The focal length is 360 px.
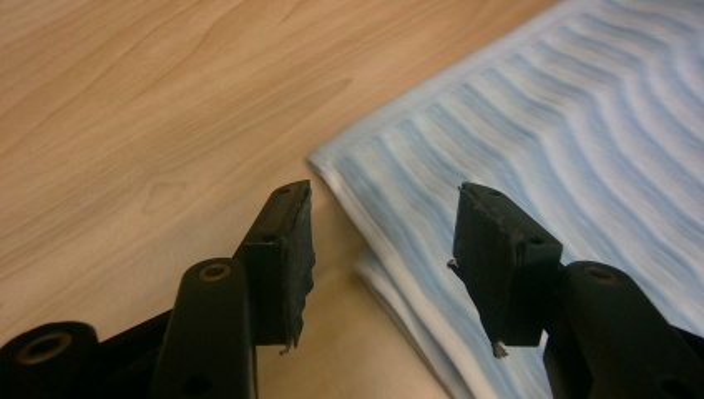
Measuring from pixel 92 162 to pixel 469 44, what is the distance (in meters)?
0.196

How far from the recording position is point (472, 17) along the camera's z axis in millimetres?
199

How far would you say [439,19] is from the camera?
0.646 ft

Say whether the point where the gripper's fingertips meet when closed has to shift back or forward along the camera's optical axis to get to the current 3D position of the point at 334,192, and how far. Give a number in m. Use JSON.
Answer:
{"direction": "forward", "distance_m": 0.055}

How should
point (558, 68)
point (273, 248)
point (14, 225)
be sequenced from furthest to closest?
point (558, 68)
point (14, 225)
point (273, 248)

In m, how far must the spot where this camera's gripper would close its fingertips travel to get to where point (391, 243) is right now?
0.052

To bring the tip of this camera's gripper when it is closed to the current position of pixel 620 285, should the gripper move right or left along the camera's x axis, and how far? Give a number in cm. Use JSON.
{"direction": "right", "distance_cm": 4.0}

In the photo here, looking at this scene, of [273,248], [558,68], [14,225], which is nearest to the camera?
[273,248]

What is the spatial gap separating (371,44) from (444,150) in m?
0.069

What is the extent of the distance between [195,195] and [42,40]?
109mm

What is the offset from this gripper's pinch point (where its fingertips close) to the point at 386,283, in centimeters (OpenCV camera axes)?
(0.5, 2.9, 4.5)

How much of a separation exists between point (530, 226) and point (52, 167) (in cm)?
19.2

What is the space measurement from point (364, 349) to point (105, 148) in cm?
14.7

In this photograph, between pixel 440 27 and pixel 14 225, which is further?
pixel 440 27

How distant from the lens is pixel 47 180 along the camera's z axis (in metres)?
0.157

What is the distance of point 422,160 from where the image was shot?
17.6 cm

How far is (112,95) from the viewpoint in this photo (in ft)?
0.557

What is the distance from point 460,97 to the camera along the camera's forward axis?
0.186m

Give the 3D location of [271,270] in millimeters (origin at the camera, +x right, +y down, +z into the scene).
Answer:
(-17, 15, 75)

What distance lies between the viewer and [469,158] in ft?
0.583

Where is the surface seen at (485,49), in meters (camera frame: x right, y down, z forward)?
(0.072, -0.082, 0.194)

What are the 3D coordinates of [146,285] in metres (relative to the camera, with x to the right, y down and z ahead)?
(-0.087, 0.036, 0.151)

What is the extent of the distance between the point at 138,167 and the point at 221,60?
0.214 feet

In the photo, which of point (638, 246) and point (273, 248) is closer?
point (273, 248)

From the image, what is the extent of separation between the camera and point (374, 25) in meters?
0.193

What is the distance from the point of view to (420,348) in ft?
0.505
